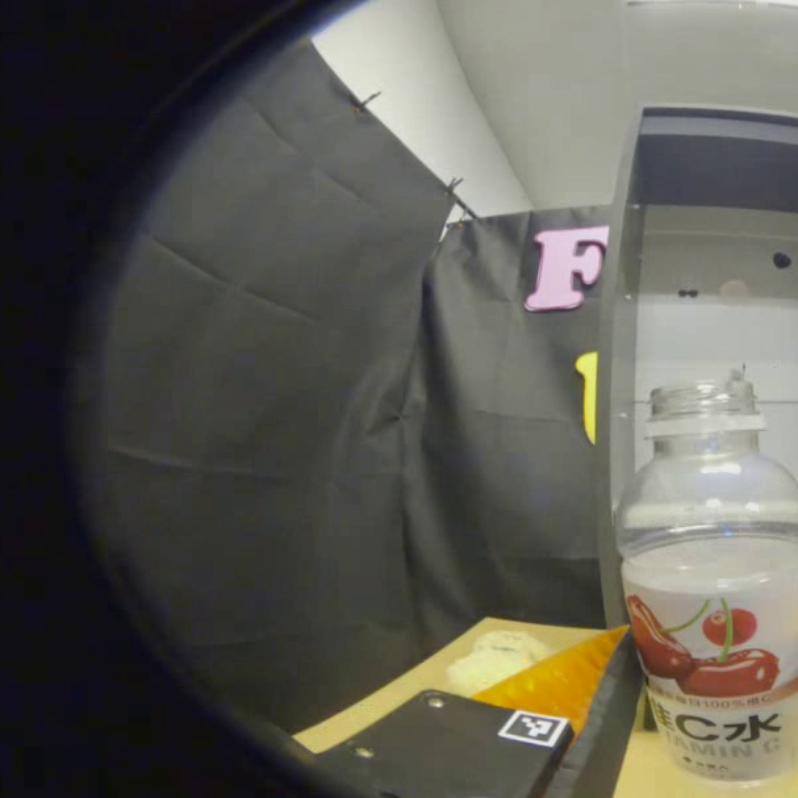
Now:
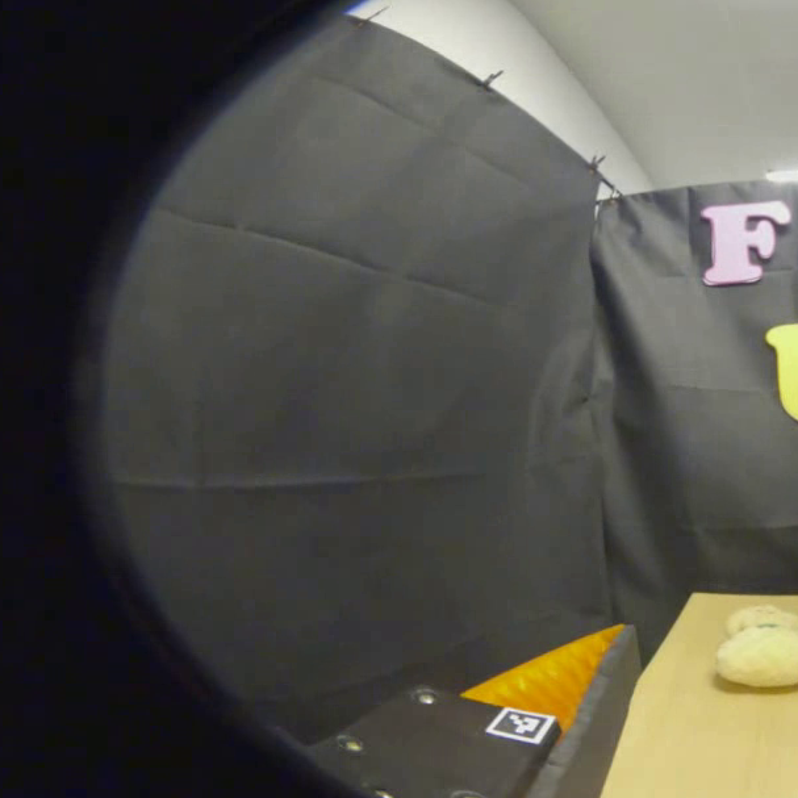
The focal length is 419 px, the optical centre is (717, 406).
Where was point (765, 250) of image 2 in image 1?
[589, 276]
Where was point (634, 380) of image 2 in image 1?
[442, 403]
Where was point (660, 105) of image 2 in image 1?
[549, 131]
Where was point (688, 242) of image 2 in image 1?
[517, 266]
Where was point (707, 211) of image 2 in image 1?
[541, 235]
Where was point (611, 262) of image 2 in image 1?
[441, 284]
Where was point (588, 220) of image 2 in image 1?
[430, 242]
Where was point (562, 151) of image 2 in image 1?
[418, 173]
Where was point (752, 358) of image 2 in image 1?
[560, 385]
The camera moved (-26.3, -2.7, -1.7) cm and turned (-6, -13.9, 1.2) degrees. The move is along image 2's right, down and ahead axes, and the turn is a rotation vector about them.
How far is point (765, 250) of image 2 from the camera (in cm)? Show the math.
In image 1: (589, 276)
Lens distortion: too large to triangulate
Depth ≈ 121.2 cm
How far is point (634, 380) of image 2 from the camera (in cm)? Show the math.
In image 1: (442, 403)
Lens distortion: too large to triangulate
Depth ≈ 111.9 cm
